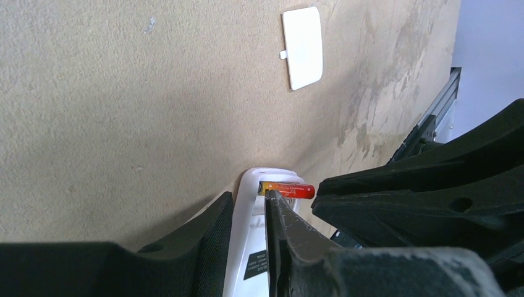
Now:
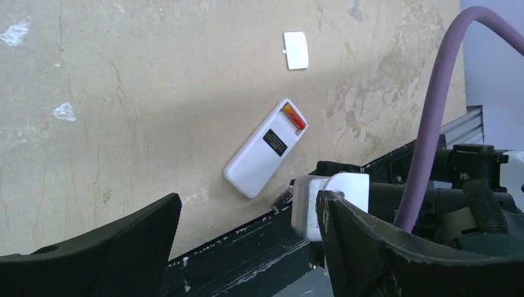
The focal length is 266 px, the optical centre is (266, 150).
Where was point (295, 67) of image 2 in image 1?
[302, 85]
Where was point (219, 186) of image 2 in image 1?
out of view
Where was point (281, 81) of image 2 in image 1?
[278, 115]
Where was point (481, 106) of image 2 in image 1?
[460, 69]
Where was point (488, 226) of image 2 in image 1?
moved
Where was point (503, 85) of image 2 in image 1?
[491, 46]
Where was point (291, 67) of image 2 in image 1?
[295, 86]
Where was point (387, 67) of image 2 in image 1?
[403, 43]
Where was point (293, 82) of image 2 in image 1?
[296, 110]
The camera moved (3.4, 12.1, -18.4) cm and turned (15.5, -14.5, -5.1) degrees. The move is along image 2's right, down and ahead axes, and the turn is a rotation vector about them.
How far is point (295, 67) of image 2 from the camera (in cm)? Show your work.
Same point in image 1: (302, 85)
Lens distortion: small
Corrected for the turn = (302, 85) rotated by (-15.5, 14.5, 5.1) degrees = (376, 163)
Shift in y = 163 - 67 = 96 px
Pixels from centre = 163 - 150 = 13 px
Depth = (focal length * move down - pixels from centre * move ahead) / shift = (266 * 12.1 - 13 * (-18.4)) / 96 = (3218.6 - (-239.2)) / 96 = 3457.8 / 96 = 36.0 cm
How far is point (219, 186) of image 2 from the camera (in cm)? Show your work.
Same point in image 1: out of view, so can't triangulate
Estimated depth: about 32.2 cm
